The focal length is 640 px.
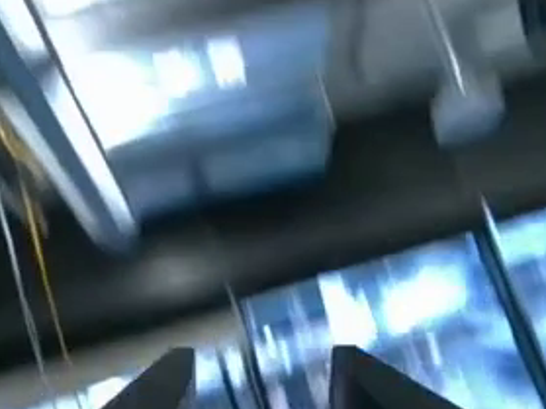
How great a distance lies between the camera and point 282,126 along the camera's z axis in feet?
9.12

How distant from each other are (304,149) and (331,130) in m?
0.17

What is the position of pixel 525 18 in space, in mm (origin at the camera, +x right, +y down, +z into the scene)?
(1069, -786, 2933)

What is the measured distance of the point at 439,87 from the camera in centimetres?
322.4

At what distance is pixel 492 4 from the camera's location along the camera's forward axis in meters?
2.78

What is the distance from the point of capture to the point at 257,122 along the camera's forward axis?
2.68m

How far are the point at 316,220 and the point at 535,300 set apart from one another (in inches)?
42.55

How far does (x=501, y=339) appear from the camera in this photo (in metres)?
3.02

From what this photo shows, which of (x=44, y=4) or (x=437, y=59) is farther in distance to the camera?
(x=437, y=59)

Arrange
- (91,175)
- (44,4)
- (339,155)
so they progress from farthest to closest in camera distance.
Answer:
(339,155)
(91,175)
(44,4)

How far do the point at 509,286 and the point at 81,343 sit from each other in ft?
6.67

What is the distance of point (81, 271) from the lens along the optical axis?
2.98 metres

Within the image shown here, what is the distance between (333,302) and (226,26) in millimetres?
1439

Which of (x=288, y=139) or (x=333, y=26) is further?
(x=288, y=139)

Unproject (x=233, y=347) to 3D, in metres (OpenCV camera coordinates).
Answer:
(-0.185, 0.666, 2.902)

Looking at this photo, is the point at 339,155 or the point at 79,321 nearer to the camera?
the point at 79,321

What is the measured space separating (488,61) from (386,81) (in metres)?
0.51

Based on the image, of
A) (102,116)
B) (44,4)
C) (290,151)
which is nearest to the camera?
(44,4)

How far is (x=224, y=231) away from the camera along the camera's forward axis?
3.07m

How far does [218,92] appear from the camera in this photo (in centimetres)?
243.1

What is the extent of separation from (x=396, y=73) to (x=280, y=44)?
84.4 cm

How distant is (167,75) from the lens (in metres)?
2.24

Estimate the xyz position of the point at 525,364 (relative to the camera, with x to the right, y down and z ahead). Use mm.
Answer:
(1147, 741, 2972)
